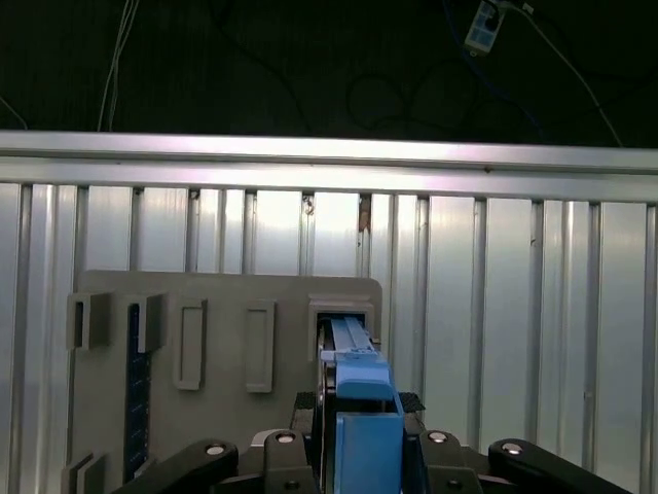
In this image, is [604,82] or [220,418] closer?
[220,418]

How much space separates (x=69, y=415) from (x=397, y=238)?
0.856 ft

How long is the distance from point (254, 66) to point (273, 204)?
0.982 m

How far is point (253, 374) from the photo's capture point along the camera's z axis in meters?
0.265

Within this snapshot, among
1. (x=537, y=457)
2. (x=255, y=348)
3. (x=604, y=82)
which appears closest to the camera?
(x=537, y=457)

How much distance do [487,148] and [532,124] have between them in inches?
38.74

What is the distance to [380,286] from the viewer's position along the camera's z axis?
0.275 m

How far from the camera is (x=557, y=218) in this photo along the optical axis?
0.928ft

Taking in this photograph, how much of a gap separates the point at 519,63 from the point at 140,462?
4.118 ft

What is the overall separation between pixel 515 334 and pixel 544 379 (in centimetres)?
3.7

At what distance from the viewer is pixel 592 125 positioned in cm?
110.9

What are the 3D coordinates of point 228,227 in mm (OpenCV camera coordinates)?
(-69, -18, 285)

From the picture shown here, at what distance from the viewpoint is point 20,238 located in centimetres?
28.6

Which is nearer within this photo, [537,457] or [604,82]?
[537,457]

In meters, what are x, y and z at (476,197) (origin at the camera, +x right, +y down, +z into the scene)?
(0.104, -0.039, 0.285)

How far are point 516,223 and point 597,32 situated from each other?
1.187 metres

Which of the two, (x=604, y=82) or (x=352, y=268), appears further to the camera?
(x=604, y=82)

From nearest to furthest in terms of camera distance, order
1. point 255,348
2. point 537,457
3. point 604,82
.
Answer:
1. point 537,457
2. point 255,348
3. point 604,82

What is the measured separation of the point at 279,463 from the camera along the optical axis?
0.099 meters

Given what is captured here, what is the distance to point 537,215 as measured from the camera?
28.6 cm

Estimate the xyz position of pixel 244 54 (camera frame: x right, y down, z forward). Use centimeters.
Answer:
(-23.1, -55.3, 112.6)

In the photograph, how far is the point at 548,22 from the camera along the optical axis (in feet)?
3.649

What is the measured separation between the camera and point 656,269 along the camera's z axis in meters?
0.282
